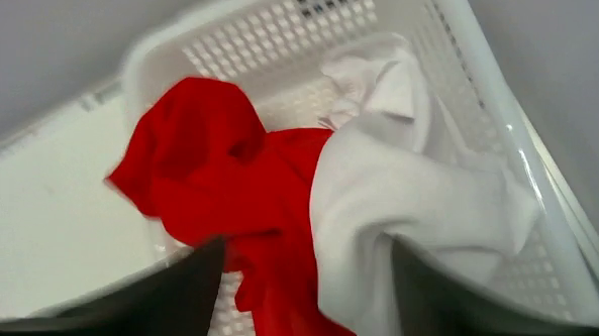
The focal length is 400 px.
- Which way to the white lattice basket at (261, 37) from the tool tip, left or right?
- Left.
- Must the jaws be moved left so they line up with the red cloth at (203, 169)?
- Yes.
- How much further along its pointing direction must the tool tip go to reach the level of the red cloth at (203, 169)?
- About 0.109 meters.
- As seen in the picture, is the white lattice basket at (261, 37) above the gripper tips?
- Yes.
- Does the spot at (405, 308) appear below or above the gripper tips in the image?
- Below.
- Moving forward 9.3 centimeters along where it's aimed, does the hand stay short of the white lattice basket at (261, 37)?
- Yes.
